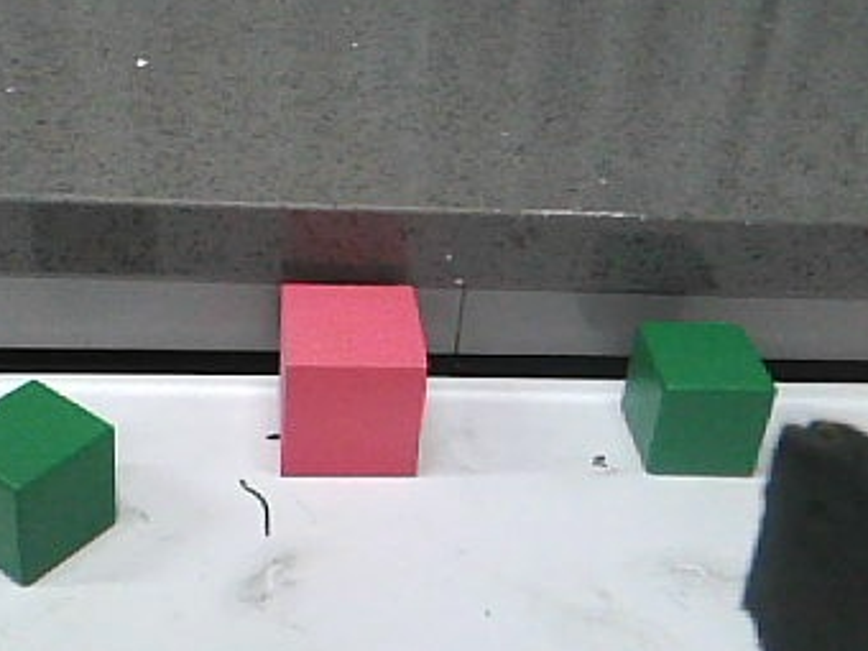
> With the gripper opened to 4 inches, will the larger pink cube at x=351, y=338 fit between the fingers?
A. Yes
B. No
A
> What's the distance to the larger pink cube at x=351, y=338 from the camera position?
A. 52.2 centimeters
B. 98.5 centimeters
A
